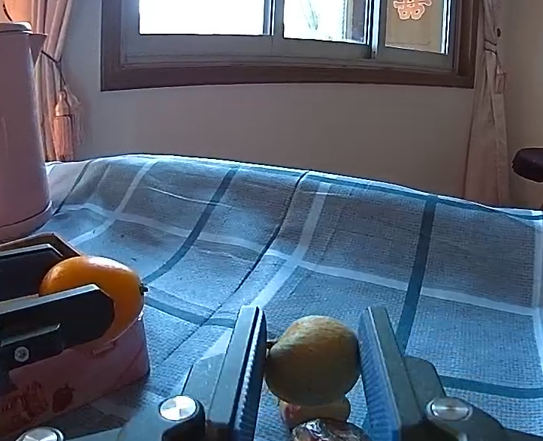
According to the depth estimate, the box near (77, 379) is 23cm from the camera.
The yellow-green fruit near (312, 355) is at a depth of 12cm.
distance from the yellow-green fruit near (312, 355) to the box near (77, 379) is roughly 17cm
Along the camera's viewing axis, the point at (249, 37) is 145cm out.
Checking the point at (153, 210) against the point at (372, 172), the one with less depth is the point at (153, 210).
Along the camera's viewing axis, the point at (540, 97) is 214cm out.
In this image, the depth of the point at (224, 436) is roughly 8cm.
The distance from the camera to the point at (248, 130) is 150cm.
